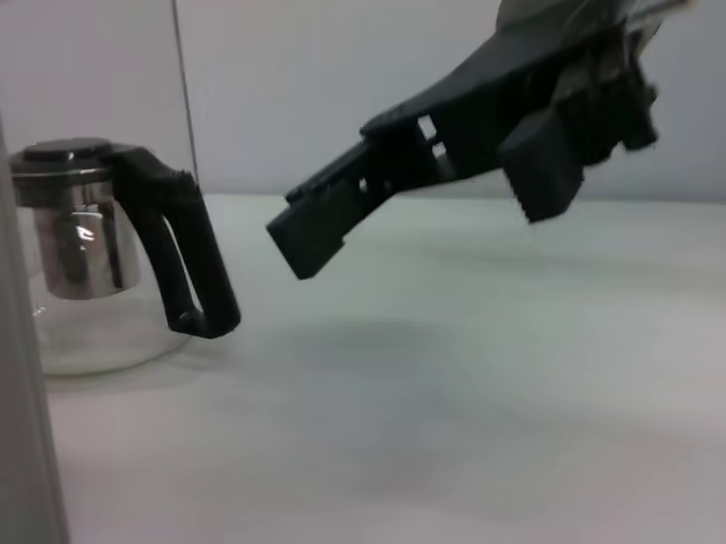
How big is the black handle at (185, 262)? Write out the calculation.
Physical size ~ 10.9 cm
Edges: (138, 148), (217, 337)
Size in pixels = sqrt((217 - 138)**2 + (337 - 148)**2) = 205 px
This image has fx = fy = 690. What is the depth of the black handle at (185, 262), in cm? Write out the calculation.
Depth = focal length * physical size / size in pixels = 690 * 10.9 / 205 = 36.7 cm
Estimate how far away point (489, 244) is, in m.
0.58
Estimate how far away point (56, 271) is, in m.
0.39
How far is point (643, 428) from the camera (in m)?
0.32
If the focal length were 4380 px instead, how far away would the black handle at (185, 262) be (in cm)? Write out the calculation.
Depth = focal length * physical size / size in pixels = 4380 * 10.9 / 205 = 232.9 cm
